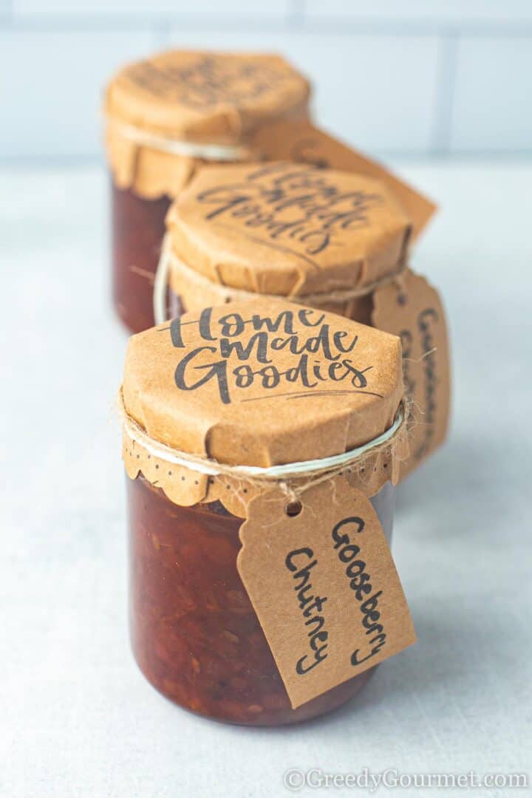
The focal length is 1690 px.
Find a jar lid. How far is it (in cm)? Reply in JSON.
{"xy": [263, 382], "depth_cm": 43.8}
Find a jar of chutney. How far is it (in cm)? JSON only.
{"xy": [263, 507], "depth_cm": 42.6}
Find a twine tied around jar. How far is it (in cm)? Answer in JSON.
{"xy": [270, 475], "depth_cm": 42.3}
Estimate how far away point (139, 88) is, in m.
0.653
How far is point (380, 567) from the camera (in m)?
0.452
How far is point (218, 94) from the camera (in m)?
0.656
